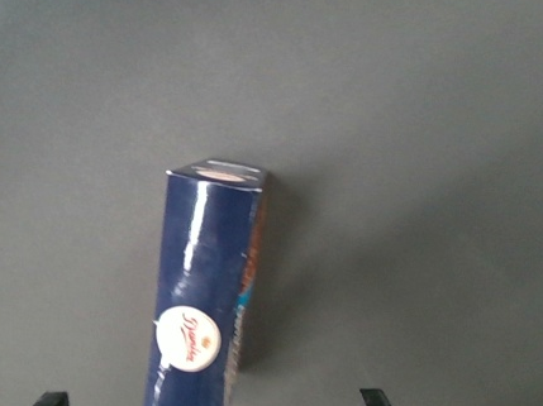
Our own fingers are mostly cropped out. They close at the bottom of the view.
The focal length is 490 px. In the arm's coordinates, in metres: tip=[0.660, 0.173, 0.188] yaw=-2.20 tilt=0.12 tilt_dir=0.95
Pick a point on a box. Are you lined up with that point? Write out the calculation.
Box: at (203, 315)
Going straight down, the gripper lands at: (235, 321)
Offset right in the picture ≈ -0.014 m
Offset up in the picture ≈ 0.004 m
Picture right, in the arm's axes = (cos(yaw), sin(yaw)) = (cos(-2.20), sin(-2.20)) = (-0.589, -0.808)
Picture up, in the arm's axes = (-sin(yaw), cos(yaw)) = (0.808, -0.589)
Move = offset right × picture right + offset up × picture up = -0.014 × (-0.589, -0.808) + 0.004 × (0.808, -0.589) = (0.011, 0.009) m
Target = tip + move = (0.660, 0.173) + (0.011, 0.009) = (0.671, 0.182) m
Distance to move = √(0.011² + 0.009²) = 0.014 m
Lined up (within 0.02 m)? 0.014 < 0.02, so yes
